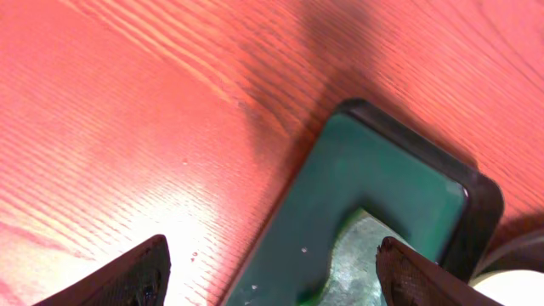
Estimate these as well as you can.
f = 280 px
Please verify whether the lens is less than 50 cm from the spot at (x=484, y=249). True or false? -> True.
Can you tell how far the spot at (x=296, y=42) is from the camera (cm)? -> 27.0 cm.
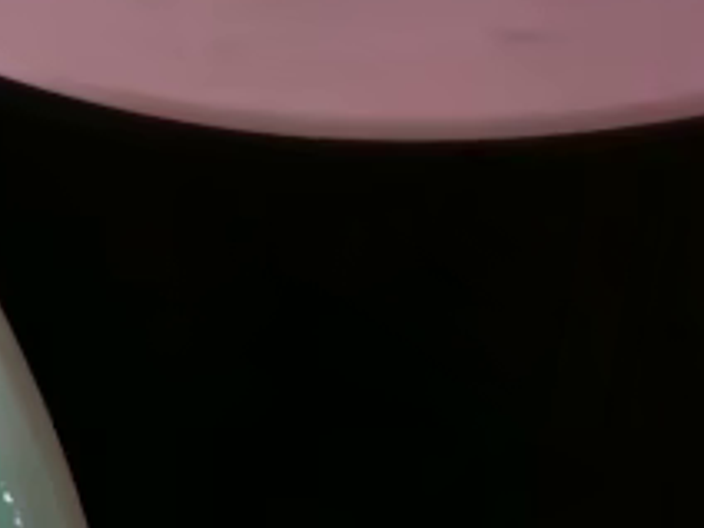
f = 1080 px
Please verify whether the lens is less than 5.8 cm from the spot at (x=84, y=44). True or false? -> False.
Can you tell how far the spot at (x=254, y=107) is from the camera (cm)? -> 8.8 cm.
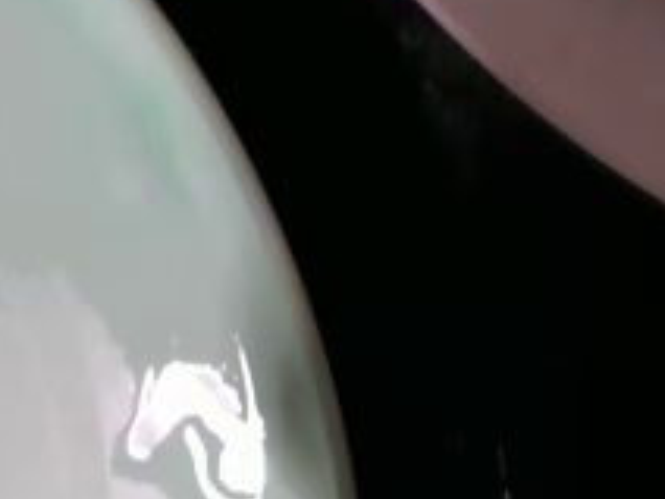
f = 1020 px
Please verify whether the lens is less than 23 cm from the spot at (x=186, y=353). True or false? -> True.
Can you tell how far the spot at (x=152, y=89) is from the camera (cm)? -> 11.2 cm.
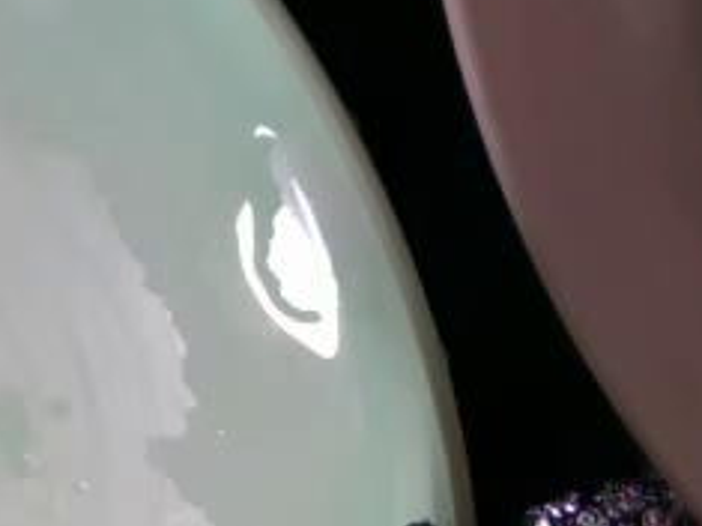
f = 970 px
Please verify whether the lens is less than 28 cm from the spot at (x=318, y=512). True or false? -> True.
Can you tell how far the spot at (x=31, y=473) is from the camera (cm)? -> 13.0 cm.
